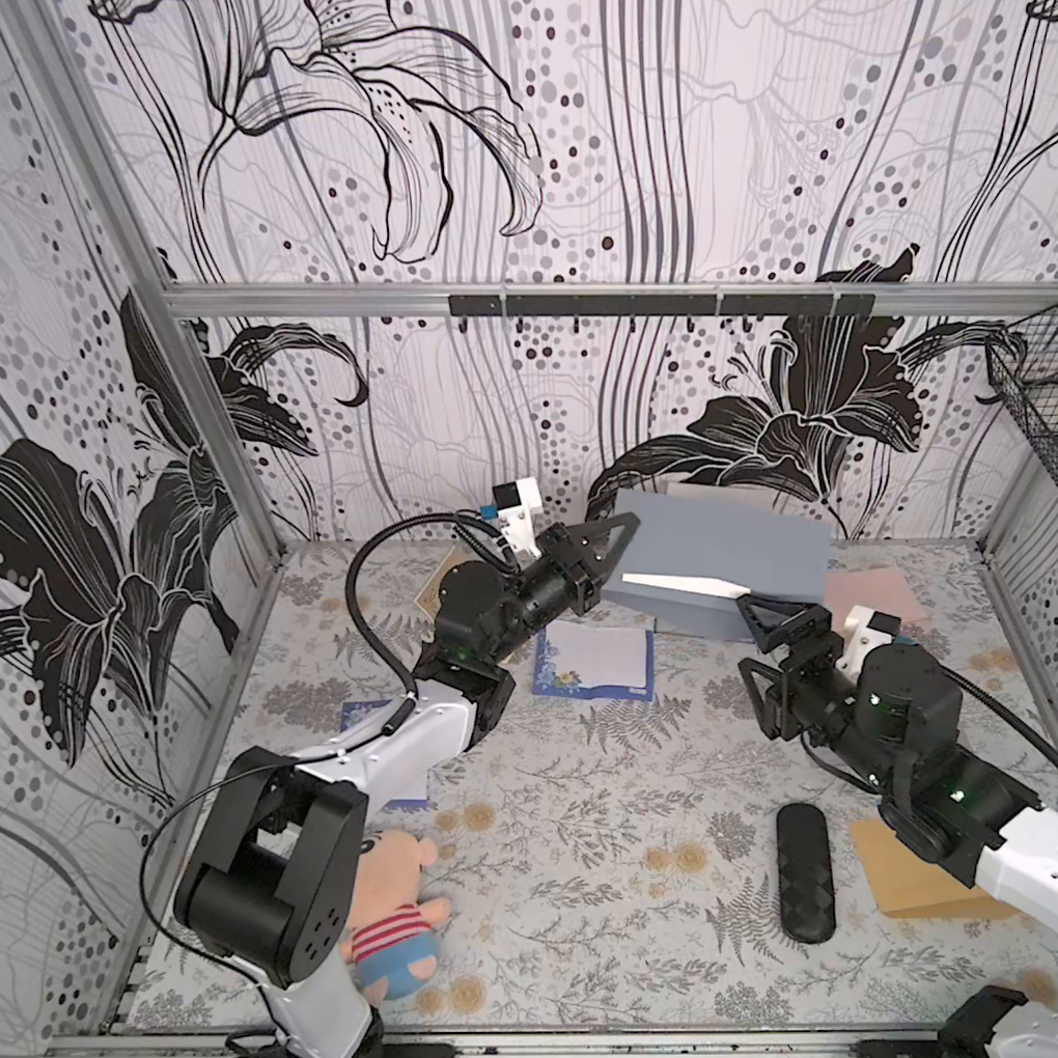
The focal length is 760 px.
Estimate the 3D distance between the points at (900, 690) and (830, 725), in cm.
9.6
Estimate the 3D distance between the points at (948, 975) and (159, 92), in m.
1.24
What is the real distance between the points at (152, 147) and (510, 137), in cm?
38.5
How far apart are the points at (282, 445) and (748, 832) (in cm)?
84.9
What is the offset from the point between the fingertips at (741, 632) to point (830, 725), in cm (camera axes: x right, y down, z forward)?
5.2, 7.5, -11.4
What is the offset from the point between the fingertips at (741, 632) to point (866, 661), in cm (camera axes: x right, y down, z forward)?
6.0, 1.8, -17.5
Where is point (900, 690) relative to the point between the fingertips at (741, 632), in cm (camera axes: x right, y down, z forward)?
7.7, 3.7, -19.8
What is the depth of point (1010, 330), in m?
0.98
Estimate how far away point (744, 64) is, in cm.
76.8
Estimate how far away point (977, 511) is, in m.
1.23
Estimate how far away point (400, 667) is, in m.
0.66
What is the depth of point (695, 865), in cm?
89.8
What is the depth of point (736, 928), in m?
0.85
